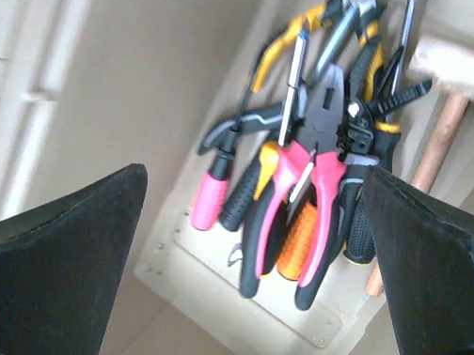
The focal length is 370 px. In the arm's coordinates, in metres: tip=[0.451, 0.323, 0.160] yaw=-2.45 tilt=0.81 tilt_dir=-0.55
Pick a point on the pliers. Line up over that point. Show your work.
Pliers: pixel (264, 232)
Going straight down, the gripper lands at: (302, 144)
Offset right in the image ≈ -0.023 m
Offset up in the image ≈ -0.060 m
Image right, in the arm's axes = (cos(yaw), sin(yaw)) = (cos(-2.45), sin(-2.45)) = (-0.770, -0.638)
Image up, in the arm's axes = (-sin(yaw), cos(yaw)) = (0.638, -0.770)
Move = offset right × image right + offset up × image up = -0.023 × (-0.770, -0.638) + (-0.060) × (0.638, -0.770) = (-0.021, 0.061) m
Target = tip + move = (0.451, 0.323) + (-0.021, 0.061) = (0.430, 0.384) m
Length of the move = √((-0.021)² + 0.061²) = 0.065 m
Already lined up (within 0.02 m)? 0.065 ≥ 0.02, so no
